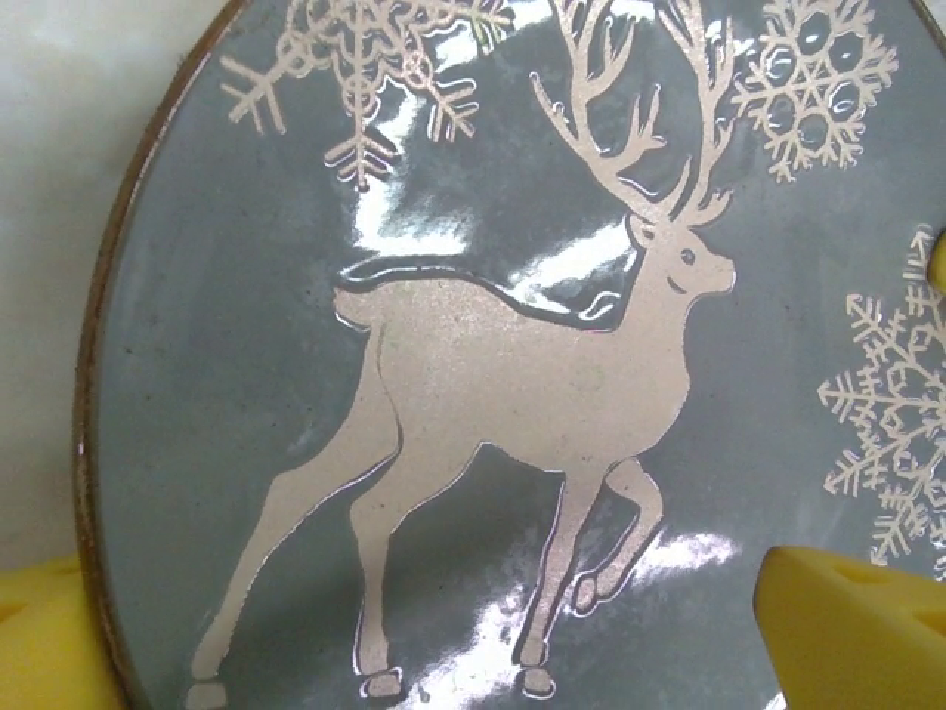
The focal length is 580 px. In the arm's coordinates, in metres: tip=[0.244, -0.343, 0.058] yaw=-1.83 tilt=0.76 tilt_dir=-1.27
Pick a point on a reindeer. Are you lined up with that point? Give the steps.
Reindeer: pixel (488, 401)
Going straight down, the gripper lands at: (432, 552)
Gap right in the picture ~ 0.013 m
Gap up in the picture ~ 0.025 m
Picture right, in the arm's axes = (cos(yaw), sin(yaw)) = (cos(-1.83), sin(-1.83)) = (-0.256, -0.967)
Picture up, in the arm's axes = (-sin(yaw), cos(yaw)) = (0.967, -0.256)
Move = gap right * picture right + gap up * picture up = 0.013 * (-0.256, -0.967) + 0.025 * (0.967, -0.256) = (0.021, -0.019) m
New position = tip + move = (0.244, -0.343) + (0.021, -0.019) = (0.265, -0.362) m
Distance to move = sqrt(0.021**2 + (-0.019)**2) = 0.028 m
Lined up (within 0.02 m)? 0.028 >= 0.02, so no
